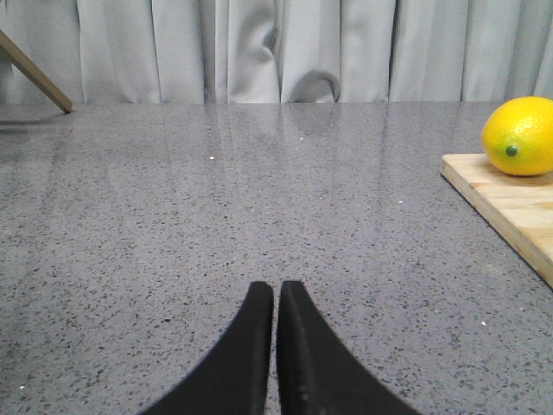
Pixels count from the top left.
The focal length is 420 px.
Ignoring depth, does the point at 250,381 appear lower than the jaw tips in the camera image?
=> yes
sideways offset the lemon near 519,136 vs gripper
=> right: 19.1 cm
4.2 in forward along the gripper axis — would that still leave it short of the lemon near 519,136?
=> yes
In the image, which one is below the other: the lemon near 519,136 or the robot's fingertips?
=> the robot's fingertips
